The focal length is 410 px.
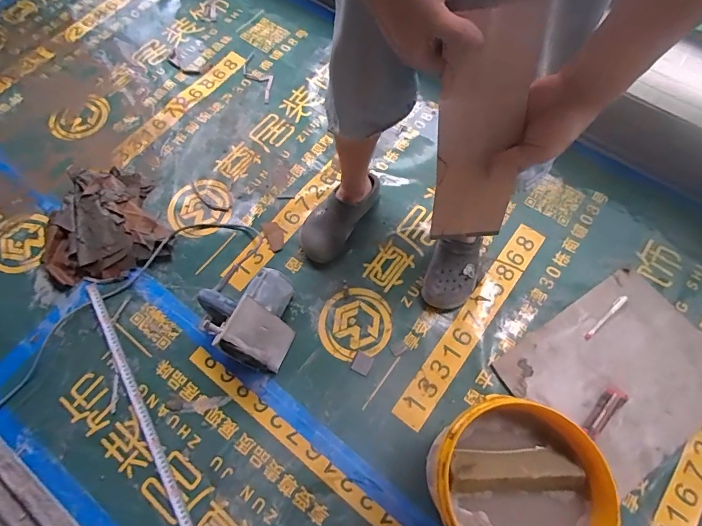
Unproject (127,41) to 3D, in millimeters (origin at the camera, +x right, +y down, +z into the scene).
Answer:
(-698, -690, 1266)

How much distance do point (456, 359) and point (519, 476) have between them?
0.944ft

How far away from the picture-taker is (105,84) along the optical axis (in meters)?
1.205

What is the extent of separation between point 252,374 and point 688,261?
40.62 inches

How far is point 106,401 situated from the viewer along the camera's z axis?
0.844 m

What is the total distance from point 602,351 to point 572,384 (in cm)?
10.1

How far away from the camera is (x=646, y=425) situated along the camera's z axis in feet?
2.713

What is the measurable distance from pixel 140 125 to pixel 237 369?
745mm

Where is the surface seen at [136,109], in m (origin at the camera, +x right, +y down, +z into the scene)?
(-0.612, -0.438, 1.156)

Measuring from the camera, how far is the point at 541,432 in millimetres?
667

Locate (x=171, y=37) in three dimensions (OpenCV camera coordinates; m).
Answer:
(-0.561, -0.706, 1.272)

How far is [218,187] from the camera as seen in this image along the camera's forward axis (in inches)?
41.87

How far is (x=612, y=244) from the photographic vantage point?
1000mm

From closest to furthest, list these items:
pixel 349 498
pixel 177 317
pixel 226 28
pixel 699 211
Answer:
pixel 349 498
pixel 177 317
pixel 699 211
pixel 226 28

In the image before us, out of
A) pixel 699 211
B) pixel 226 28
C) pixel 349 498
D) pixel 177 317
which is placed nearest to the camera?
pixel 349 498

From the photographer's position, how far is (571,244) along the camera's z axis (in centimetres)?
99.5

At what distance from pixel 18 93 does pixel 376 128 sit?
1.118m

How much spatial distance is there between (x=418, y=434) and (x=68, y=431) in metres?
0.710

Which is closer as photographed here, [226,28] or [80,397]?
[80,397]

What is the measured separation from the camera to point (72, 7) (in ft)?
4.317

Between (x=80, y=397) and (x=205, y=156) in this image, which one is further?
(x=205, y=156)

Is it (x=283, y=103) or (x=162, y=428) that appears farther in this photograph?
(x=283, y=103)

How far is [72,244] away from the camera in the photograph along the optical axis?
938mm
